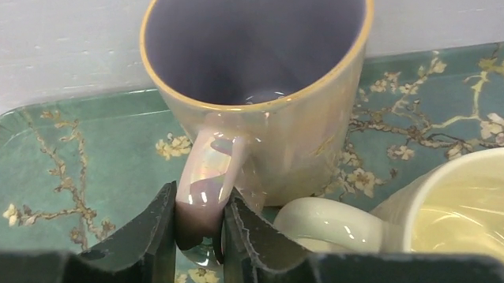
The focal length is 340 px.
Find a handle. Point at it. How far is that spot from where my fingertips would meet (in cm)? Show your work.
Where the fingertips would meet: at (199, 189), depth ≈ 15.0 cm
Handle: at (317, 218), depth ≈ 13.3 cm
Ahead = object depth − fingertip depth = 13.3 − 15.0 = -1.7 cm
Right of the fingertips ≈ 4.6 cm
Down from the fingertips ≈ 1.0 cm
Distance = √(ahead² + right² + down²) = √((-1.7)² + 4.6² + 1.0²) = 5.0 cm
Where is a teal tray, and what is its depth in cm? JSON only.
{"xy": [70, 161], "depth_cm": 25.1}
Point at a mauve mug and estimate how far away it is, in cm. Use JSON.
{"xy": [257, 25], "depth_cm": 16.8}
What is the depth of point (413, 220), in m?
0.116
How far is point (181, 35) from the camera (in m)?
0.153
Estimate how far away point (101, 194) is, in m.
0.235
